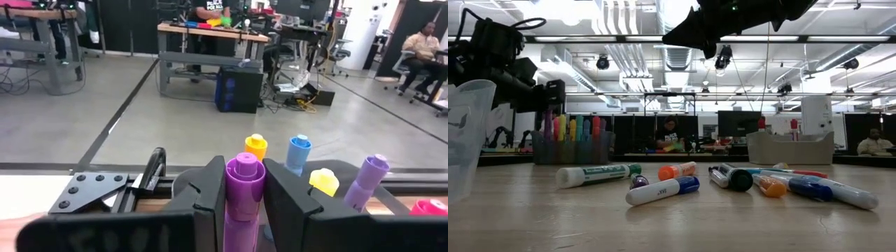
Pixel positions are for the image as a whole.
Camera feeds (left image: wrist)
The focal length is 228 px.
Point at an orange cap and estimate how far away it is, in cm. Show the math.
Location: (255, 146)
Edge pixels: (246, 139), (266, 151)
Span in the image = sqrt((266 - 246)^2 + (151 - 139)^2) = 23 px
Actual span: about 2.0 cm
Distance from the camera = focal length * actual span / span in the image = 228 * 2.0 / 23 = 19.8 cm
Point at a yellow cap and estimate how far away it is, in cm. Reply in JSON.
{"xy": [323, 181], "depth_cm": 15.1}
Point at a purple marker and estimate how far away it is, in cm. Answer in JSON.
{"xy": [244, 188], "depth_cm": 9.3}
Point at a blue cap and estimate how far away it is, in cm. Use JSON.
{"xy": [300, 143], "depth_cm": 19.5}
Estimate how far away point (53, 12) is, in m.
2.297
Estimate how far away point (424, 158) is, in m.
2.234
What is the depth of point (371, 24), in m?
5.133
